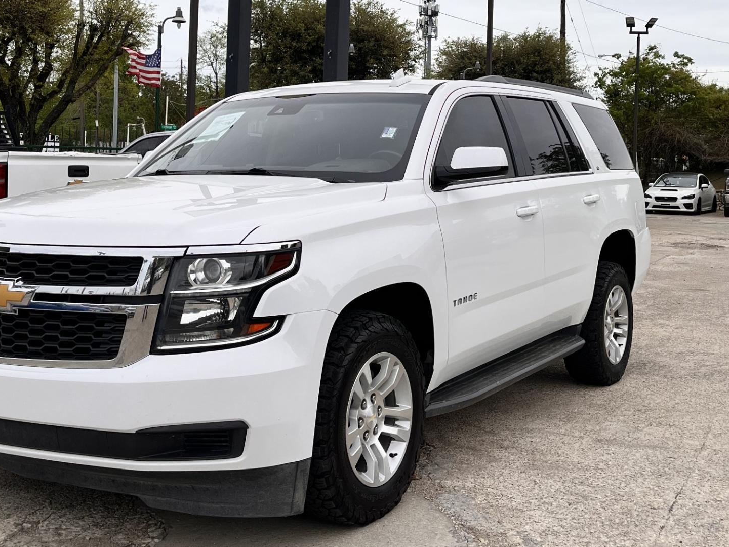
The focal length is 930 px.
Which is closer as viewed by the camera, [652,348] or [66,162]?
[652,348]

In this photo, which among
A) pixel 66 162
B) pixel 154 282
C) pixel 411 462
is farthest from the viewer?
pixel 66 162

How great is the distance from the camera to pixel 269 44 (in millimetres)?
32651

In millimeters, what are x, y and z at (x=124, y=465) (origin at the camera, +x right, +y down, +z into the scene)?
(-789, 632, 3043)

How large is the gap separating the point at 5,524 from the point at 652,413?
3.56 m

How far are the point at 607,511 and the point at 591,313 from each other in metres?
2.05

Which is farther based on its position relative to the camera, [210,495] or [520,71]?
[520,71]

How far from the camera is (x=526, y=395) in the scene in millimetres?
5825

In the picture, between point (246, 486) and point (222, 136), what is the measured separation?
2.33 meters

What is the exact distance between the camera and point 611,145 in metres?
6.37

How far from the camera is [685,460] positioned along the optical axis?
4533mm

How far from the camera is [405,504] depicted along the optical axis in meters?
3.90

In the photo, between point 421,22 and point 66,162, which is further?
point 421,22

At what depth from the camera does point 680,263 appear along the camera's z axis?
1388cm

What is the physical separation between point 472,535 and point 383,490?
0.38 m

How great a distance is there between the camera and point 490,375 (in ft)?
15.2

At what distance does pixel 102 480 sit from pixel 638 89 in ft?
148

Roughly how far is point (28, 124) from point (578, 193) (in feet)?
85.4

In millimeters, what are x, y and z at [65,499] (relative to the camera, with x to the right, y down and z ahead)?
(-1246, 938, 3842)

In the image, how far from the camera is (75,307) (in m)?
3.07

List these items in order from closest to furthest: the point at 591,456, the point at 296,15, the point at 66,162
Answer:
the point at 591,456, the point at 66,162, the point at 296,15

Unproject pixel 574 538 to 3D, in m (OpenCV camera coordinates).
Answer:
(0.80, 1.01, 3.56)

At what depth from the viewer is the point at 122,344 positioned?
304 centimetres
